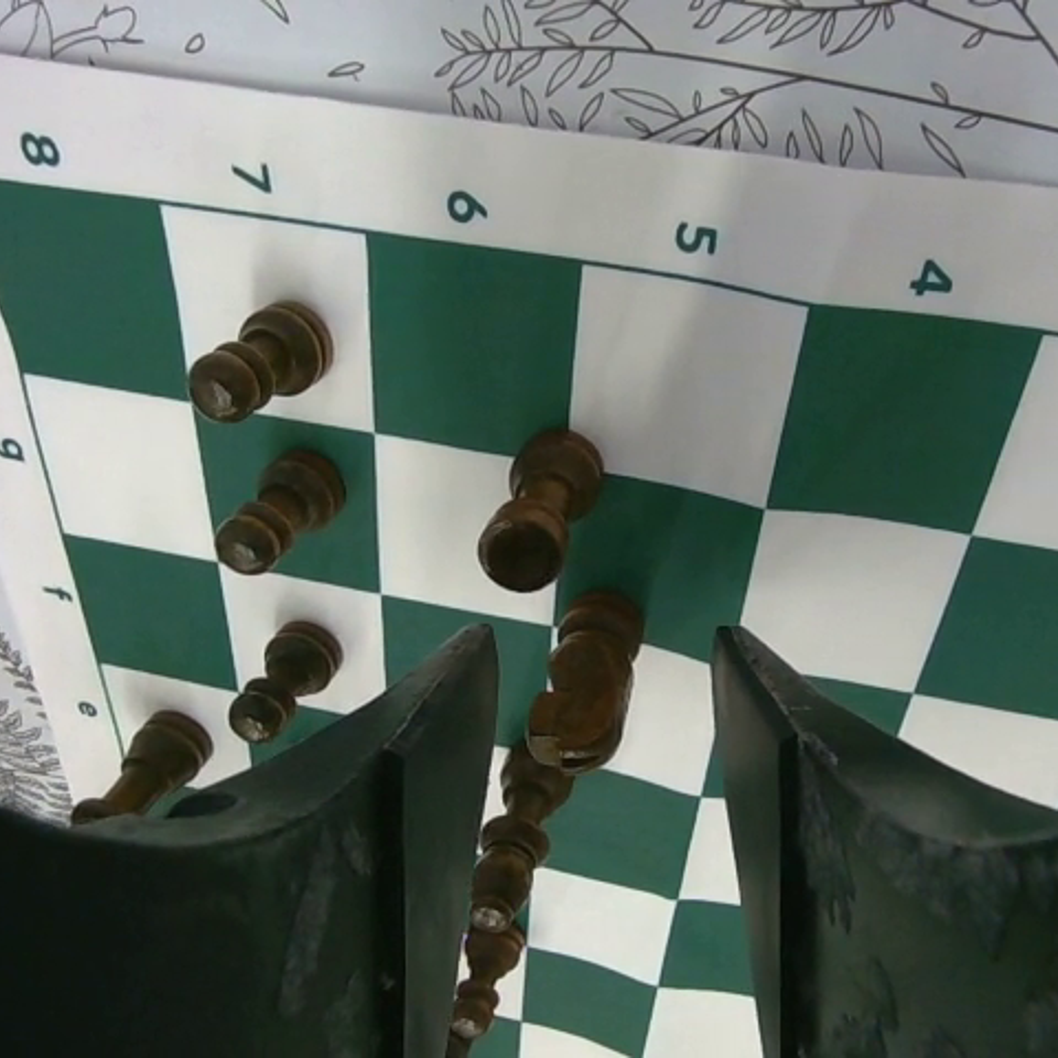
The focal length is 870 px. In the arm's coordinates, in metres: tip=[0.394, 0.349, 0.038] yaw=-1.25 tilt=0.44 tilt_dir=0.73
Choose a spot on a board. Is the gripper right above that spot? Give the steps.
Board: pixel (887, 422)
Going straight down, the gripper lands at: (618, 592)
Offset right in the picture ≈ 0.045 m
Offset up in the picture ≈ 0.037 m
Picture right, in the arm's axes = (cos(yaw), sin(yaw)) = (cos(-1.25), sin(-1.25)) = (0.315, -0.949)
Picture up, in the arm's axes = (-sin(yaw), cos(yaw)) = (0.949, 0.315)
Move = offset right × picture right + offset up × picture up = 0.045 × (0.315, -0.949) + 0.037 × (0.949, 0.315) = (0.049, -0.031) m
Goal = tip + move = (0.394, 0.349) + (0.049, -0.031) = (0.443, 0.318) m
Distance to move = √(0.049² + (-0.031)²) = 0.058 m
Lined up (within 0.02 m)? 0.058 ≥ 0.02, so no
